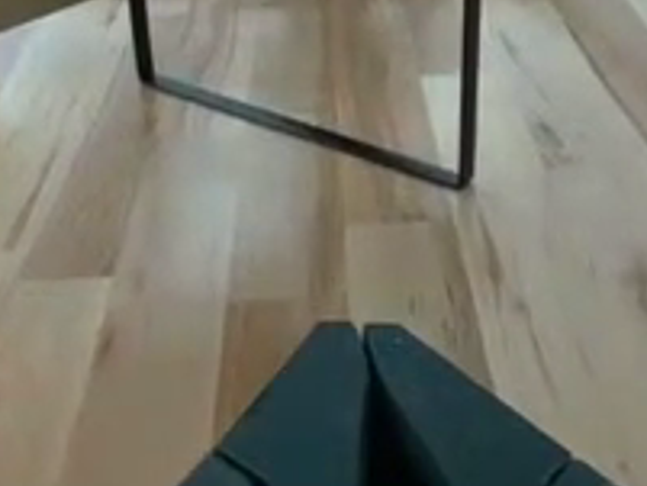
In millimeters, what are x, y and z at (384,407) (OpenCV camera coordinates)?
(5, 13, 86)

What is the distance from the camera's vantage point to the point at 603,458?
31.6 centimetres

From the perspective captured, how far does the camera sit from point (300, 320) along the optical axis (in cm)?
37.6

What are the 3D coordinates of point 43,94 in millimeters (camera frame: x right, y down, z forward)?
(-151, -80, 551)

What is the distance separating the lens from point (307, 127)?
0.496 metres

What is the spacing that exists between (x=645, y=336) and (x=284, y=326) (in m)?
0.124

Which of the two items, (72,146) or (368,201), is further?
(72,146)

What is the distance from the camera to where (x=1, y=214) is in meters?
0.446

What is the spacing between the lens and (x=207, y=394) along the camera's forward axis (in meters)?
0.346

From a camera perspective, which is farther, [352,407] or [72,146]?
[72,146]

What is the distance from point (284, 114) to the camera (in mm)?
516

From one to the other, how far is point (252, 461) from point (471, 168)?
1.264 feet

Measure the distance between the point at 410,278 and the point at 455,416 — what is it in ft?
1.031

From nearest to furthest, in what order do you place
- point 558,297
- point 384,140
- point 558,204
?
point 558,297 < point 558,204 < point 384,140

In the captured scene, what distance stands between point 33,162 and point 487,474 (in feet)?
1.439

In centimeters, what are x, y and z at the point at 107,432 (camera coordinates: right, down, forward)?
(-6.9, 6.0, 33.2)

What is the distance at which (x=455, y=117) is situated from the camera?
505 mm

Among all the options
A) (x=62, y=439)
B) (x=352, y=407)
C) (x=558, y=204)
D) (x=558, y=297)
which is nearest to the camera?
(x=352, y=407)

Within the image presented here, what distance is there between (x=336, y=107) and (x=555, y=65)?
0.403 ft

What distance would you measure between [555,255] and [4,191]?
241 millimetres

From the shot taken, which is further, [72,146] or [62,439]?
[72,146]

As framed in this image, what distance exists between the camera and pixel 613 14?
61.3 centimetres

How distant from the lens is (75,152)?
1.610ft
